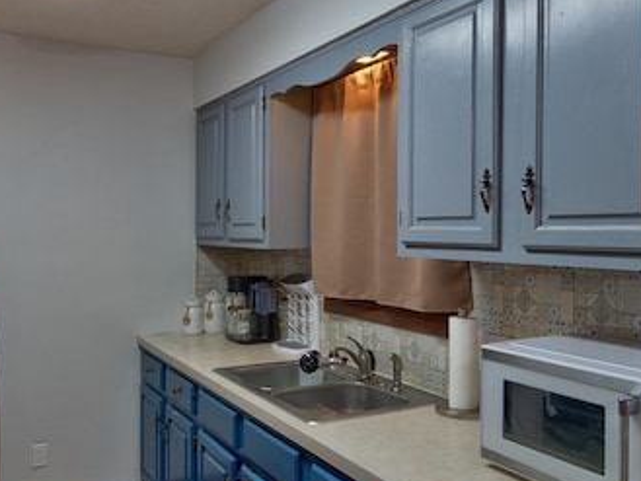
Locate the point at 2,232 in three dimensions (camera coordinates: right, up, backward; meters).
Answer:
(-1.52, 0.03, -3.20)

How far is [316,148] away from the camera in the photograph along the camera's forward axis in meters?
2.82

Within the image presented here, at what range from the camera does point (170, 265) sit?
358cm

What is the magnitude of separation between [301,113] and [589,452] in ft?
6.45

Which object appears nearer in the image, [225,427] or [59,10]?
[225,427]

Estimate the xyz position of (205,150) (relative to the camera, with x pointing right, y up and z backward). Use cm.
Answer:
(-59, 46, -349)

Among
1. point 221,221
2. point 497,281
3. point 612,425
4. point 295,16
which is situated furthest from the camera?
point 221,221

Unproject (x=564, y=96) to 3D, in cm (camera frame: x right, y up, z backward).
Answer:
(51, 30, -143)

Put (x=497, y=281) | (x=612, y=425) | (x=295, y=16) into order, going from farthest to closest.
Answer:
(x=295, y=16), (x=497, y=281), (x=612, y=425)

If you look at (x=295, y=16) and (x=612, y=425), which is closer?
(x=612, y=425)

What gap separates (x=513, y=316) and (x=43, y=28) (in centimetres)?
246

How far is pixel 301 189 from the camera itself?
2921mm

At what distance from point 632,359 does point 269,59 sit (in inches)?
74.8

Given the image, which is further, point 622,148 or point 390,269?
point 390,269

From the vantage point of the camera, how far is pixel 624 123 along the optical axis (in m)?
1.31

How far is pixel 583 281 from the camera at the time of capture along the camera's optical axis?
5.82ft

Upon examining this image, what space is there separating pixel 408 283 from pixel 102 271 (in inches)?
70.9

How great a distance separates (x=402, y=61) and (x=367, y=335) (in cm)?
115

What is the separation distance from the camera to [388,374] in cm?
254

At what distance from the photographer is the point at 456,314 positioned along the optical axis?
2206 millimetres

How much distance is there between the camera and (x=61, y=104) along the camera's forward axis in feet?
10.9

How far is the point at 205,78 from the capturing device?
11.4 ft

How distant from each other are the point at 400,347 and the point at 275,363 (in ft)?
1.98
